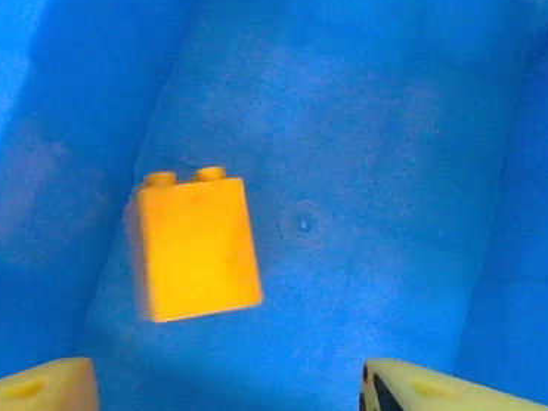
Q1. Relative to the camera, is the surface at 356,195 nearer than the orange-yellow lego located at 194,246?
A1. no

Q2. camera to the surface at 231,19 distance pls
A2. 21.7 cm

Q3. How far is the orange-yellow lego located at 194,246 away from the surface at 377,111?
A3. 8.9 cm

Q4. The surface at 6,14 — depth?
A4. 9.8 cm

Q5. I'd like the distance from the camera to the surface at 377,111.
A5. 21.7 cm

